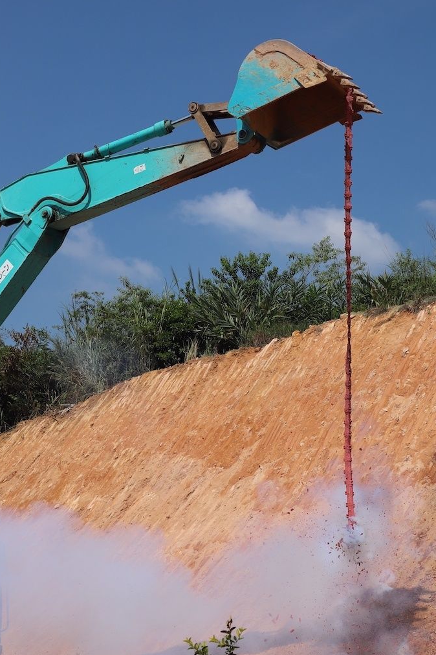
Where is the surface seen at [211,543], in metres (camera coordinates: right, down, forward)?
(-0.10, 3.65, 14.54)

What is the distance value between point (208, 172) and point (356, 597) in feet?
18.8

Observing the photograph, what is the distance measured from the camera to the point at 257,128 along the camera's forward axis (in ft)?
29.2

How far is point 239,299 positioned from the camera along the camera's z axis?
21481 mm

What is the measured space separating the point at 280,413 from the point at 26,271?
765 centimetres

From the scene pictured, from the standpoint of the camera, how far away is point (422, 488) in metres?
12.3

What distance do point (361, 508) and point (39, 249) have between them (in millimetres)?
6091

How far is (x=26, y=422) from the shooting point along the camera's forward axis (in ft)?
81.1

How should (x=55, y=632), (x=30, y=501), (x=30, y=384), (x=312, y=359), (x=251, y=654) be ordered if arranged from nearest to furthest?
(x=251, y=654)
(x=55, y=632)
(x=312, y=359)
(x=30, y=501)
(x=30, y=384)

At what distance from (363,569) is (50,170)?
6537mm

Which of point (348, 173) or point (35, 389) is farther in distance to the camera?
point (35, 389)

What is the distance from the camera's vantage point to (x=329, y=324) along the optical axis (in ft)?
58.0

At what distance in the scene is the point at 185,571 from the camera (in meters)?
14.3

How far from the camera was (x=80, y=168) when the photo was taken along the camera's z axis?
9948 mm

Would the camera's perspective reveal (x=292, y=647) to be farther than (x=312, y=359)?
No

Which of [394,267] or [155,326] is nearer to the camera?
[394,267]

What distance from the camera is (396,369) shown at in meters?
15.0

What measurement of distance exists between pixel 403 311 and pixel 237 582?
6.16 metres

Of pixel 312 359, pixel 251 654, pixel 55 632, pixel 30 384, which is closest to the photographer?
pixel 251 654

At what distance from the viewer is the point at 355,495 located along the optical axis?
13077 mm

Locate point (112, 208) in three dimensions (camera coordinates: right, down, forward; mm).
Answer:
(-1201, -1351, 10005)

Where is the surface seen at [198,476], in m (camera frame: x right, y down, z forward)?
(-0.39, 2.90, 16.85)

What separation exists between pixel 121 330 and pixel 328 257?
10.2m
